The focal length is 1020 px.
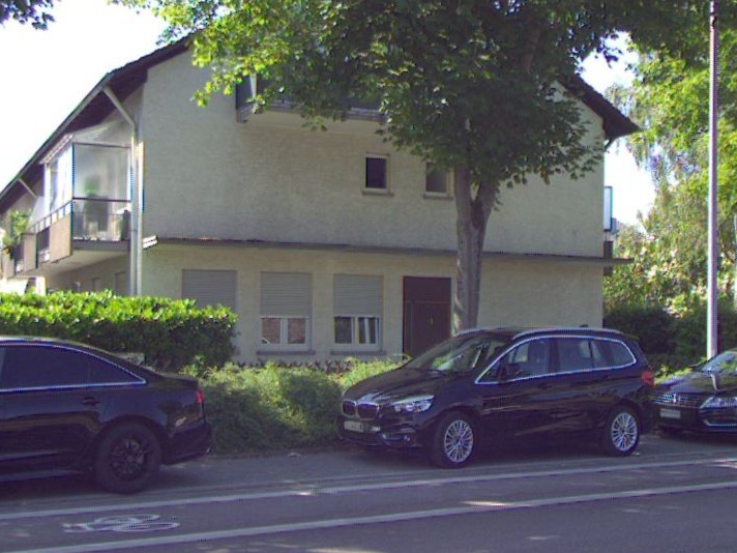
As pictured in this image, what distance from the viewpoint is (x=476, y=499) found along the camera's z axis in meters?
8.98

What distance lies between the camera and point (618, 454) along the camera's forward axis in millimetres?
12906

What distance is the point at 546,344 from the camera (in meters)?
13.2

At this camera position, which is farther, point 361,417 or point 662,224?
point 662,224

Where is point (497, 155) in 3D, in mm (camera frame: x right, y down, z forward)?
(1872, -1709, 15387)

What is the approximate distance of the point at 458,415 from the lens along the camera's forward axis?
39.2 ft

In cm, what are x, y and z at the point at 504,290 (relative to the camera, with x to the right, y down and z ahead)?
(332, 34, 2555)

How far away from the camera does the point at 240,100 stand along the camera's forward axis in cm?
2228

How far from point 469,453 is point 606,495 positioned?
119 inches

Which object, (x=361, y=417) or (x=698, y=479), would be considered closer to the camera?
(x=698, y=479)

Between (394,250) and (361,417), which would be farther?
(394,250)

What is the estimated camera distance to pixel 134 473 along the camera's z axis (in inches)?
384

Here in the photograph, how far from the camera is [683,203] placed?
3278cm

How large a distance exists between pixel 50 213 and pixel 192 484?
1628 cm

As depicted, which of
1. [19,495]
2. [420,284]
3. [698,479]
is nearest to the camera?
[19,495]

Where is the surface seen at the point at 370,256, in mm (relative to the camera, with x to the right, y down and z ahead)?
(-6, -455, 23927)

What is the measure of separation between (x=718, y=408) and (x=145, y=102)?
13029 mm

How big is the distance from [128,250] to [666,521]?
16.8 meters

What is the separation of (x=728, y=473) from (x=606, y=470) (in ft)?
4.09

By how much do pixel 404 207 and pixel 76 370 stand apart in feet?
48.4

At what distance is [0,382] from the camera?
1009 cm

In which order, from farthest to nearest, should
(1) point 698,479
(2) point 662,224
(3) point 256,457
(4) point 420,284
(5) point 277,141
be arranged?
(2) point 662,224 → (4) point 420,284 → (5) point 277,141 → (3) point 256,457 → (1) point 698,479

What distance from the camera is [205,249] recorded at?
22.1 meters
